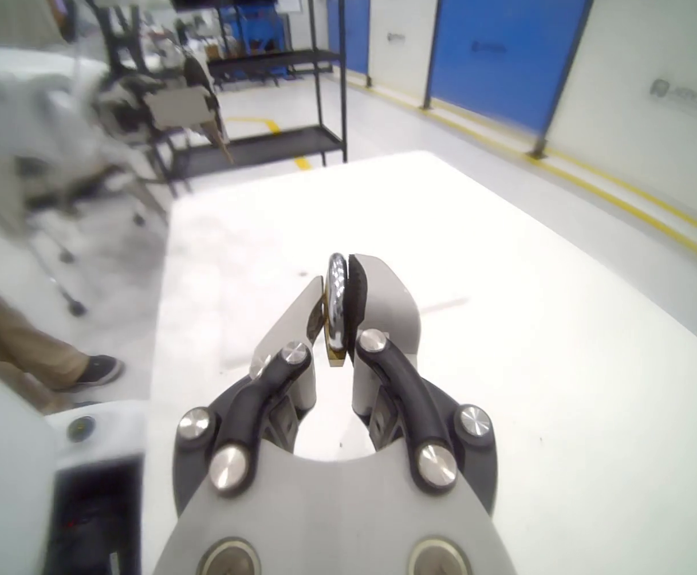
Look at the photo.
**Work out how far the point at (408,35) is from the camera's viewpoint. Round it.**
approximately 2.7 m

**Would you say the point at (589,161) sits under 0.72 m away from the camera?**
no

**Measured from the camera, is the point at (355,193) farther than the point at (633,253)?**
no

**Depth to the point at (484,299), please. Round it.**
approximately 0.3 m

**Need depth of the point at (75,334) from the camera. Round it.**
approximately 1.1 m

**The point at (489,65) to the point at (484,299), how far? Round it.**
approximately 2.7 m

**From this vantage point, how far off is the point at (489,65)? Round it.**
approximately 2.1 m

